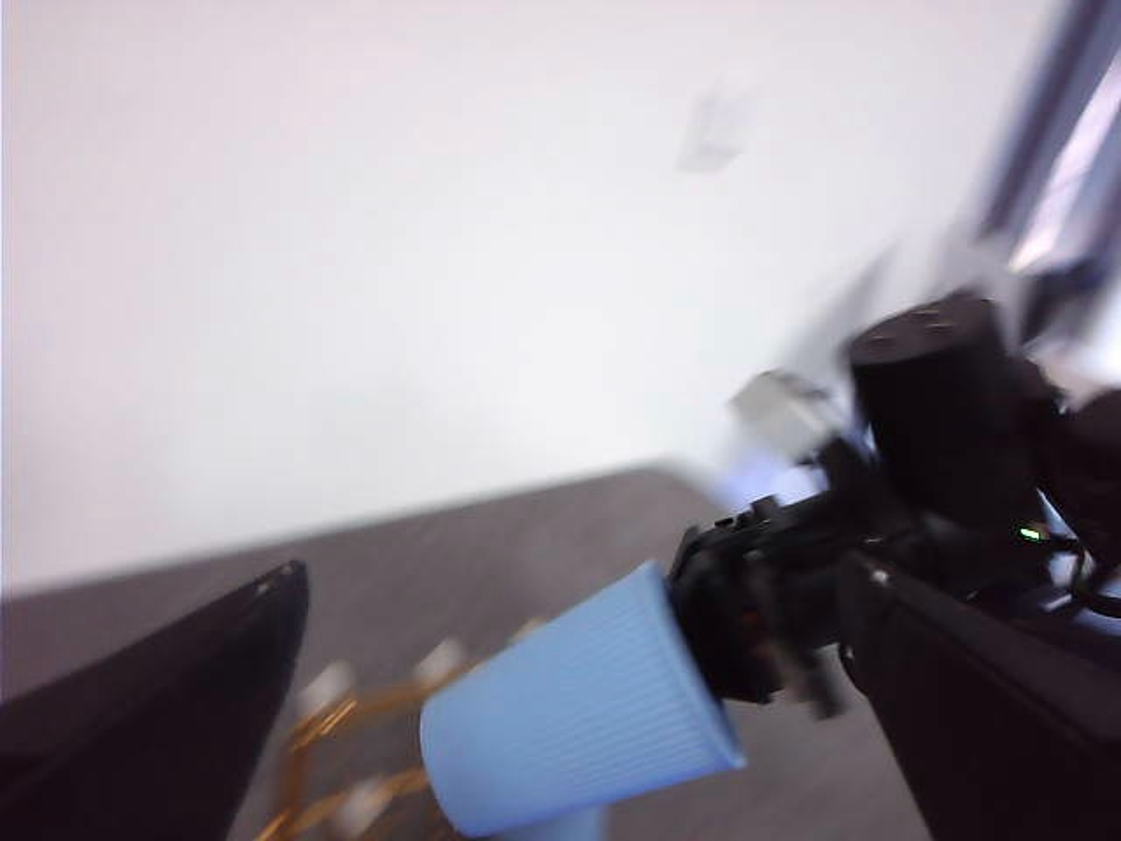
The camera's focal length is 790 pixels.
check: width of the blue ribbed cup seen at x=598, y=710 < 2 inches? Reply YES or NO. NO.
